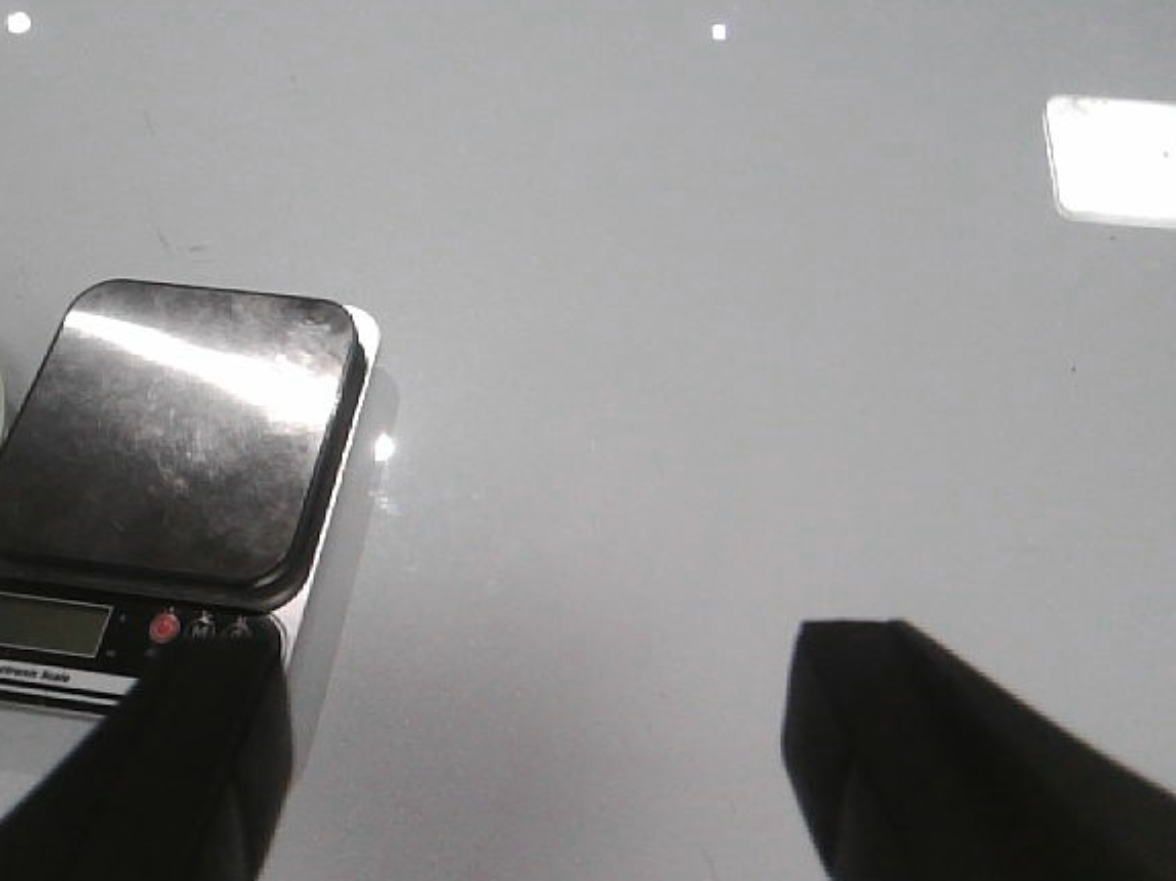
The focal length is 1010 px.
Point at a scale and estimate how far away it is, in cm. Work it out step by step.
Pixel: (154, 509)
Opposite edges: (90, 713), (208, 289)
Size in pixels = √((208 − 90)² + (713 − 289)²) = 440 px
True size ≈ 19.3 cm
Distance from the camera = focal length × true size ÷ size in pixels = 1010 × 19.3 ÷ 440 = 44.3 cm
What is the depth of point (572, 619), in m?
0.421
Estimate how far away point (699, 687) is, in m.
0.404
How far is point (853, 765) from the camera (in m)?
0.092
